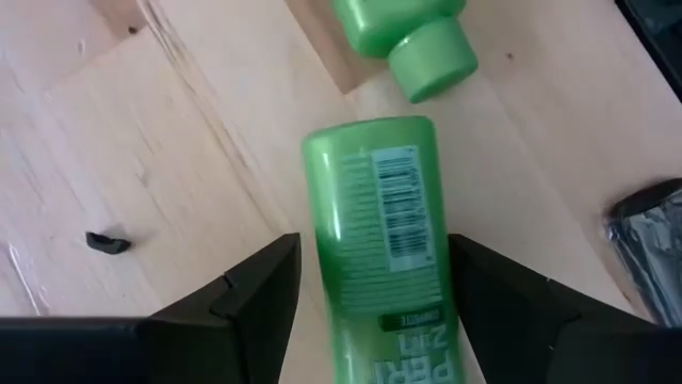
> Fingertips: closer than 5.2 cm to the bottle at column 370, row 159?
yes
